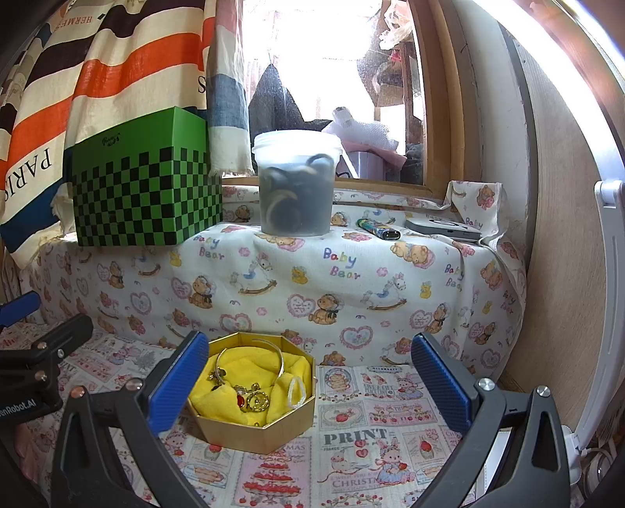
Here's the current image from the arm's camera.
farther from viewpoint point (x=334, y=307) vs point (x=228, y=212): point (x=228, y=212)
less depth (point (x=315, y=68) vs point (x=111, y=332)): point (x=111, y=332)
point (x=482, y=151) rearward offset from point (x=169, y=316): 3.7 centimeters
range to point (x=266, y=272): 22.9 centimeters
Distance (point (x=482, y=151), point (x=266, y=272)): 37.7 centimeters
spatial distance point (x=111, y=332) to point (x=228, y=212): 26.0 centimeters
